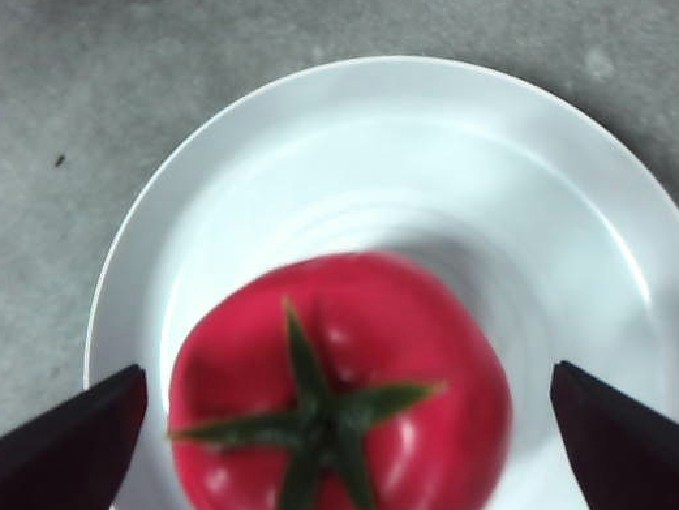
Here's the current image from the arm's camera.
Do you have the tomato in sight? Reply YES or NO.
YES
